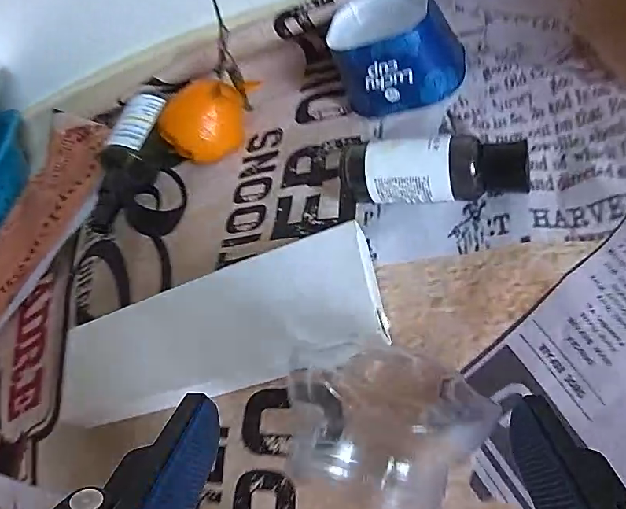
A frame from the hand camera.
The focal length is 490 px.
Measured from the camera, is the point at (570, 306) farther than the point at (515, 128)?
No
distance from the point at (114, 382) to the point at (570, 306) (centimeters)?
About 18.9 centimeters, straight-line.
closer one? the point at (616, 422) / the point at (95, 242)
The point at (616, 422) is nearer the lens.
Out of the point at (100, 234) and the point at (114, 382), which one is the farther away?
The farther one is the point at (100, 234).
